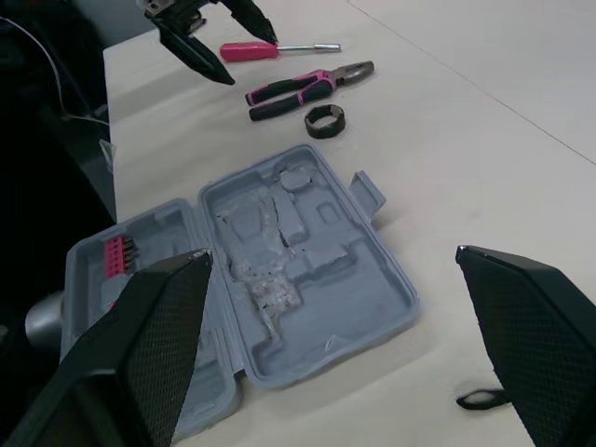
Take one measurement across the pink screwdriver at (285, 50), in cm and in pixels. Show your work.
Actual span ≈ 16.8 cm
Opposite edges: (220, 53), (340, 48)
Span in pixels = sqrt((340 - 220)^2 + (53 - 48)^2) = 120 px
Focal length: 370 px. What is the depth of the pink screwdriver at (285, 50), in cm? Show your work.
Distance = focal length * actual span / span in pixels = 370 * 16.8 / 120 = 51.8 cm
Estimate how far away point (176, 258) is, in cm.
9.0
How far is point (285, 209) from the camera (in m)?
0.314
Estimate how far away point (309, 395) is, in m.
0.227
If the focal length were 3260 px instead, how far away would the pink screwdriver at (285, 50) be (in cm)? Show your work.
Distance = focal length * actual span / span in pixels = 3260 * 16.8 / 120 = 456.4 cm
